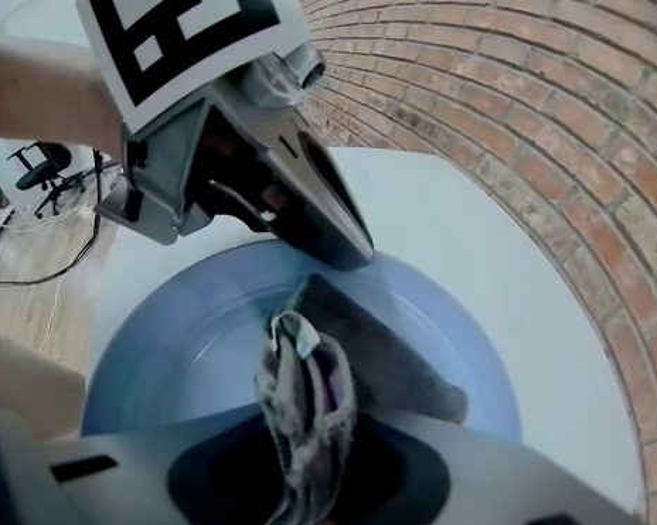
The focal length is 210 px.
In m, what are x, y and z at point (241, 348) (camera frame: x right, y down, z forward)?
(-0.058, 0.057, 0.128)

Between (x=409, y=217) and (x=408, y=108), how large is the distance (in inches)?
18.56

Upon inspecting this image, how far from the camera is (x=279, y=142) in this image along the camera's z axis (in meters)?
0.084

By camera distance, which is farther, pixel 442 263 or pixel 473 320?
pixel 442 263

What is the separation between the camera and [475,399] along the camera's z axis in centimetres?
11.5

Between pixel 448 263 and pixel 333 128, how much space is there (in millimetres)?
956

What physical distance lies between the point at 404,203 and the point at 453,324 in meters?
0.202

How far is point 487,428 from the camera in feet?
0.317

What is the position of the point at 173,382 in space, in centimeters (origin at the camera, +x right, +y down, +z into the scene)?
(-9.8, 7.4, 10.1)

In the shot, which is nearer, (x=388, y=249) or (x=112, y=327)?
(x=112, y=327)

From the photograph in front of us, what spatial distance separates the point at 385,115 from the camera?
62.0 centimetres

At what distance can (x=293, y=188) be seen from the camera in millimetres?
91

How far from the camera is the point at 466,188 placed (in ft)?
1.252

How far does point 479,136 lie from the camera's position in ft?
1.240

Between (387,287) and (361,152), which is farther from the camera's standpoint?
(361,152)

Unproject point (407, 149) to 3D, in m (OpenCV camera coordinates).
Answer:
(0.226, -0.327, 0.577)

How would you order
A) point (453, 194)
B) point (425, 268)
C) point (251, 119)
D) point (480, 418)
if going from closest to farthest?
point (251, 119) → point (480, 418) → point (425, 268) → point (453, 194)

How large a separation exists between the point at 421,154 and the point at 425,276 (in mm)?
415

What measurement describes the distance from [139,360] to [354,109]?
0.962m

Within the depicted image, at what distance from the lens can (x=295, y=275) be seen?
15.3 cm

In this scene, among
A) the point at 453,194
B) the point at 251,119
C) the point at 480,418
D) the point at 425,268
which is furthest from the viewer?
the point at 453,194

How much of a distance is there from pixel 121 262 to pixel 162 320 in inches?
4.63

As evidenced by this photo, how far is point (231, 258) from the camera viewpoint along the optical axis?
133 mm
